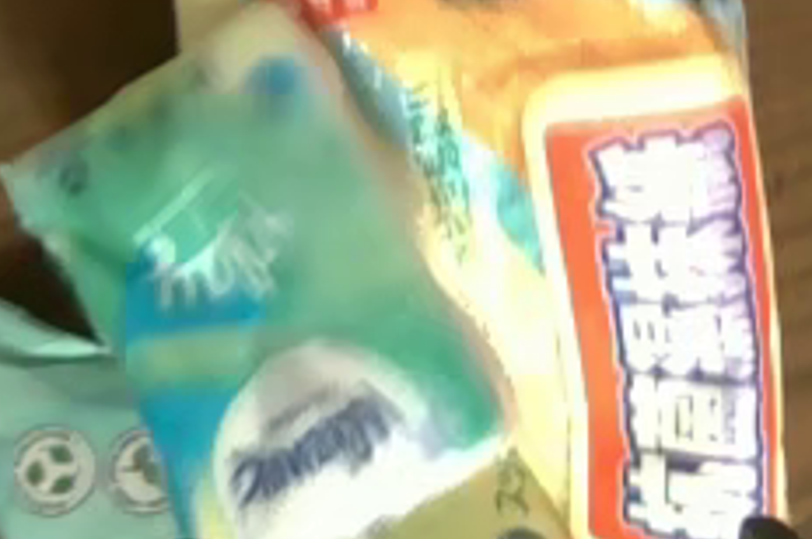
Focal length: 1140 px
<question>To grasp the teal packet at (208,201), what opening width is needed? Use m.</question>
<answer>0.043 metres</answer>
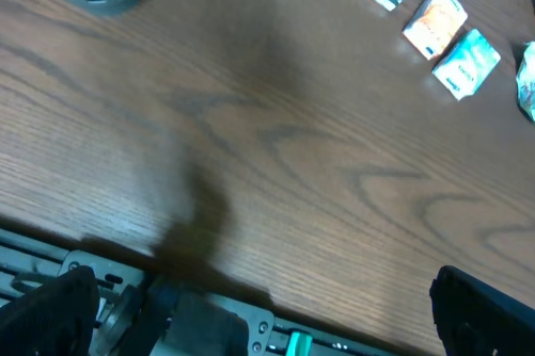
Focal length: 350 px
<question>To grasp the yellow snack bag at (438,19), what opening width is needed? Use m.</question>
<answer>0.054 metres</answer>
